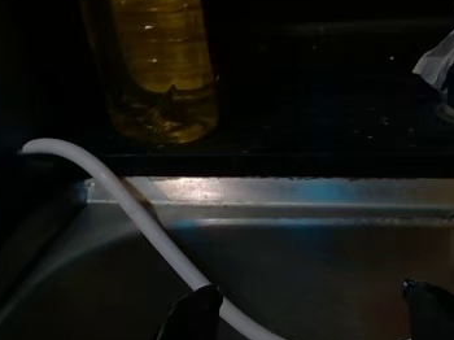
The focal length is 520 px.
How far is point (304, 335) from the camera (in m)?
0.340
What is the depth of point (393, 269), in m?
0.307
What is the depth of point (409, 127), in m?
0.322
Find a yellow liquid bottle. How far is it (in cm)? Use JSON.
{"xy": [162, 103], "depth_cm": 33.5}
